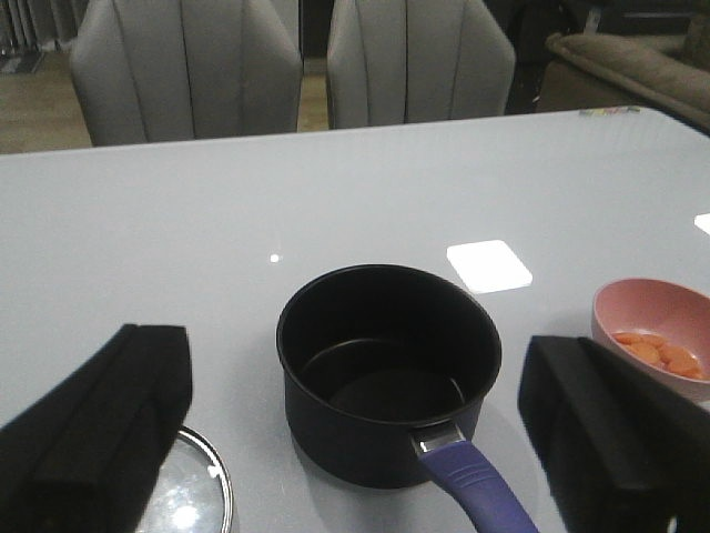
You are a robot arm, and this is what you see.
1. Estimate the distance from the camera to the spot at pixel (620, 386). In centimetres, please. Format: JSON
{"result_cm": 8.5}
2. Which of the spot at pixel (232, 309) and the spot at pixel (640, 138) is at the front, depth-wise? Format: JSON
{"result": "spot at pixel (232, 309)"}
3. Give me the depth of the spot at pixel (123, 93). In centimetres, please. Format: JSON
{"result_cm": 118.2}
4. Looking at this photo, what's the depth of the spot at pixel (423, 79)? In centimetres, please. Format: JSON
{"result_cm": 139.1}
